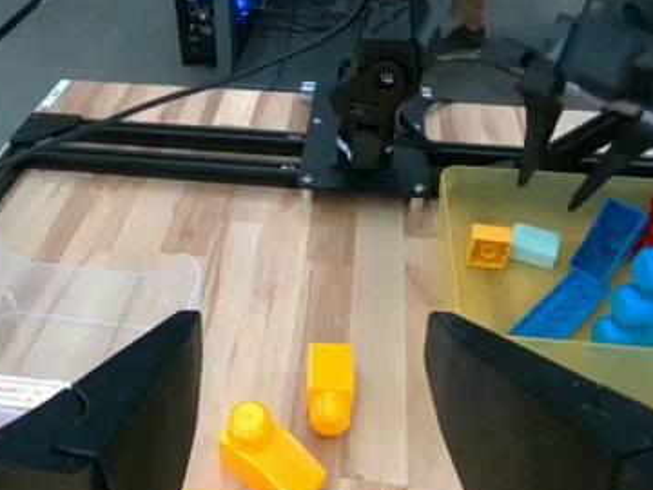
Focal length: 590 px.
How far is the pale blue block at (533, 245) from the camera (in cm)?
46.7
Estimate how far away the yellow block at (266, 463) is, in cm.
36.4
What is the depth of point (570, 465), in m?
0.06
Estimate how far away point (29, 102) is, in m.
2.32
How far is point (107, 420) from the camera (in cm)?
6.5
